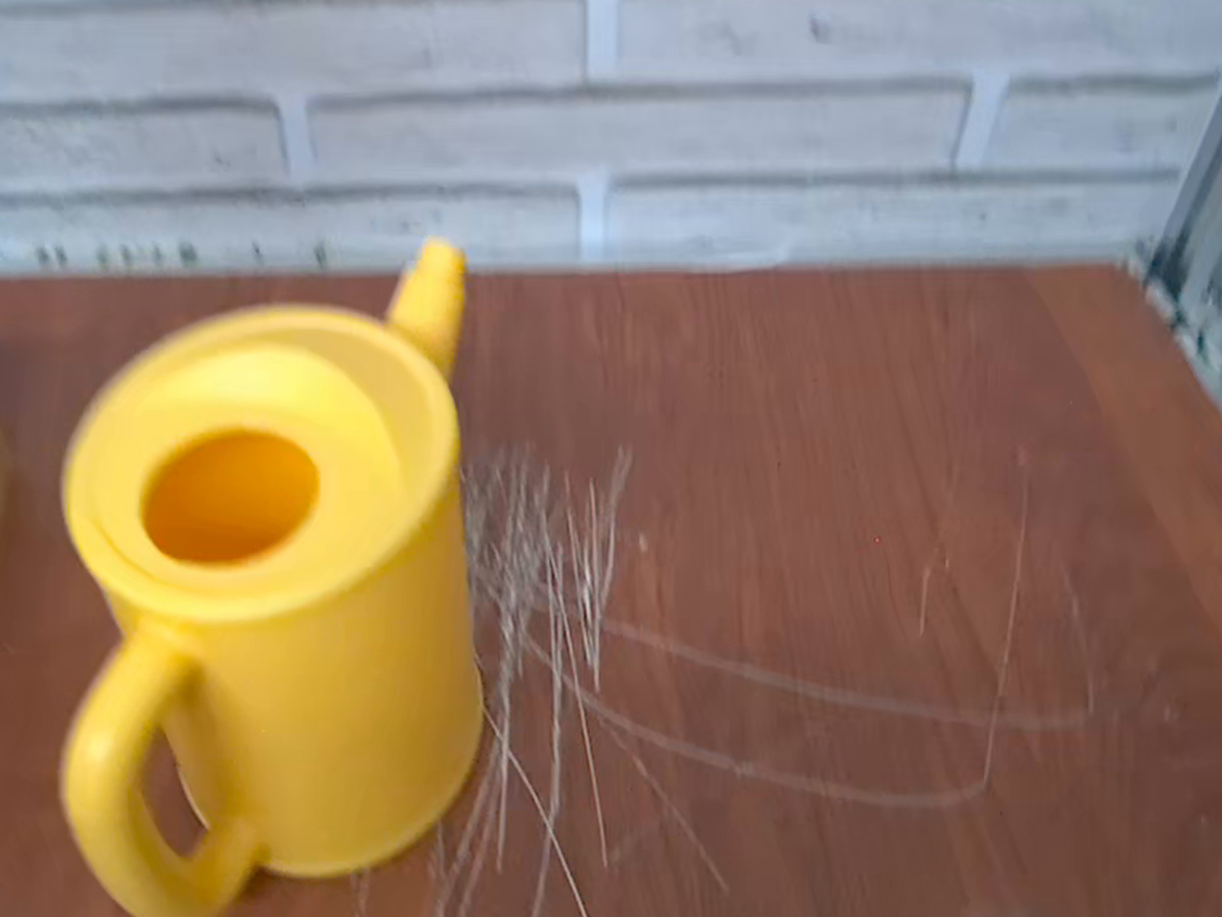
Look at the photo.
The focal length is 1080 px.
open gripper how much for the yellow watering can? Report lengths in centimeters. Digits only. 8.6
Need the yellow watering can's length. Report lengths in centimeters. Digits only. 14.7
